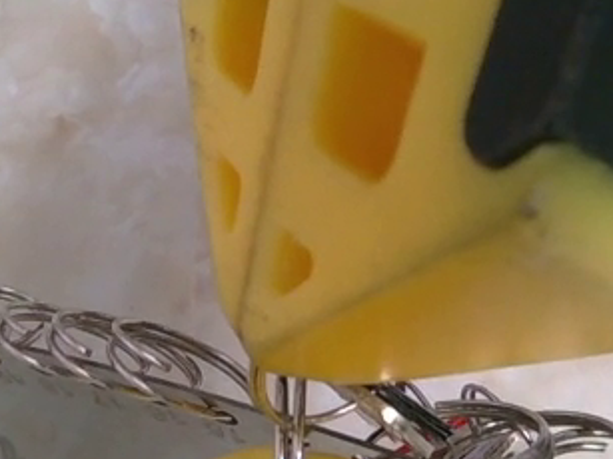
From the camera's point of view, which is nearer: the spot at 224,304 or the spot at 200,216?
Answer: The spot at 224,304.
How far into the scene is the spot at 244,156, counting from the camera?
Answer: ~67 millimeters.
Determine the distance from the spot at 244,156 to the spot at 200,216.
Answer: ~194 millimeters.
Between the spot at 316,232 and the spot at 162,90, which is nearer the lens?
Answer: The spot at 316,232.
